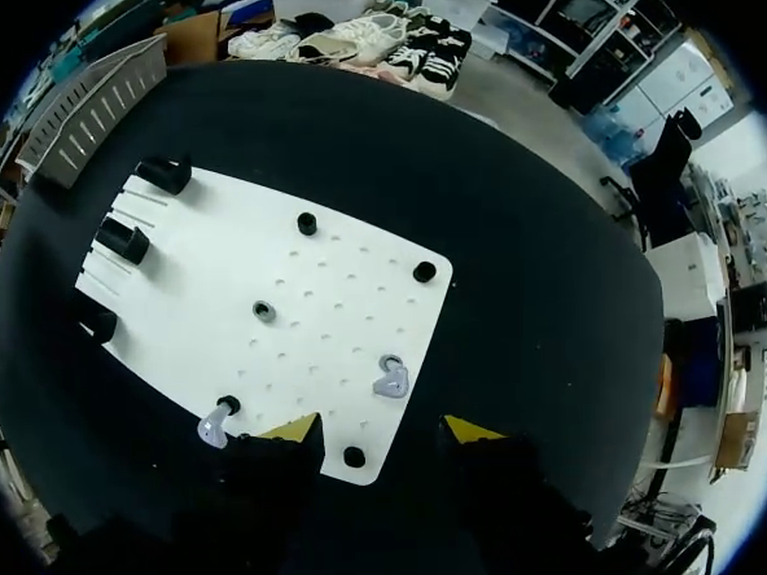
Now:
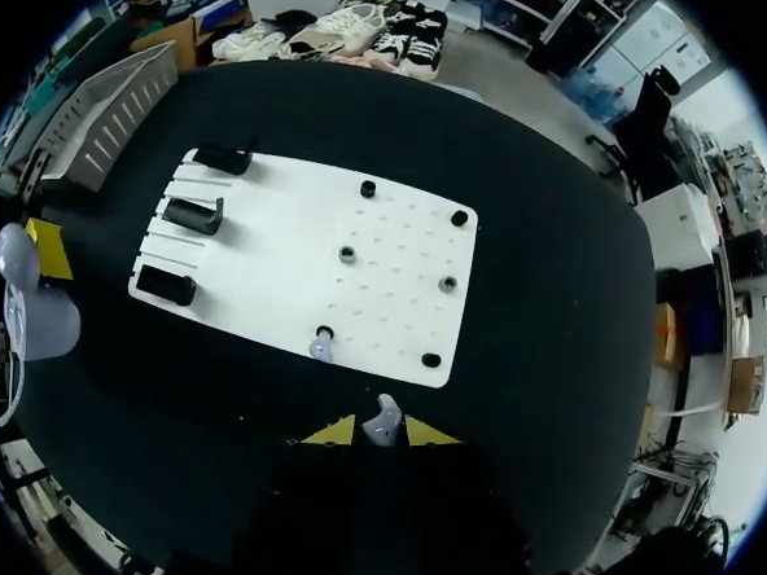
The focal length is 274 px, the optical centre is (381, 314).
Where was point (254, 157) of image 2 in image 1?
[195, 174]
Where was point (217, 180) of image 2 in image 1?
[155, 197]
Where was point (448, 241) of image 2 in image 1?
[406, 302]
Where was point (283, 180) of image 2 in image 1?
[219, 205]
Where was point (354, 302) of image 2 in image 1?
[268, 371]
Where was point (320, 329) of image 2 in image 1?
[222, 400]
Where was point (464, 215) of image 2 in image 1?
[431, 268]
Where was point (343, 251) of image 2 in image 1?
[258, 307]
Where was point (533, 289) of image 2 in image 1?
[514, 370]
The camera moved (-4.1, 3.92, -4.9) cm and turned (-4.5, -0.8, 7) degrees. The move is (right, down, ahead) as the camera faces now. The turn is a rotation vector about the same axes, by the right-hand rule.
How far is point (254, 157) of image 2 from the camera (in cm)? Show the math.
Same point in image 1: (195, 174)
Lens distortion: too large to triangulate
Depth ≈ 20.2 cm
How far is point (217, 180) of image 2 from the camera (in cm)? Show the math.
Same point in image 1: (155, 197)
Lens distortion: too large to triangulate
Depth ≈ 19.5 cm
